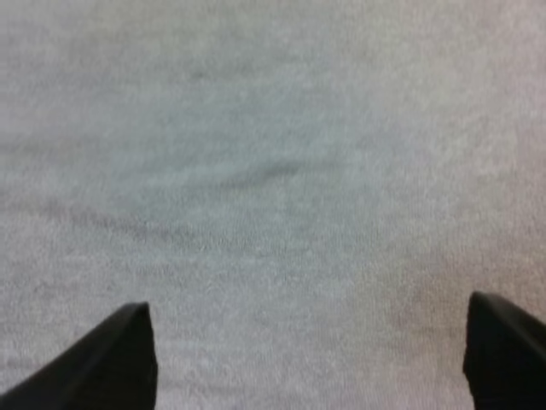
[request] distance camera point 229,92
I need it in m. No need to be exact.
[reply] 0.43 m.
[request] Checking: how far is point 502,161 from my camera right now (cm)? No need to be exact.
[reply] 39 cm.
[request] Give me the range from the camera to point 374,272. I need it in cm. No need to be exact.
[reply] 38 cm.
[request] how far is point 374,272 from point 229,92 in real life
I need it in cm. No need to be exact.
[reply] 19 cm.
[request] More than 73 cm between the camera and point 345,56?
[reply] No.
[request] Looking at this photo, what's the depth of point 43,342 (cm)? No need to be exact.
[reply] 39 cm.
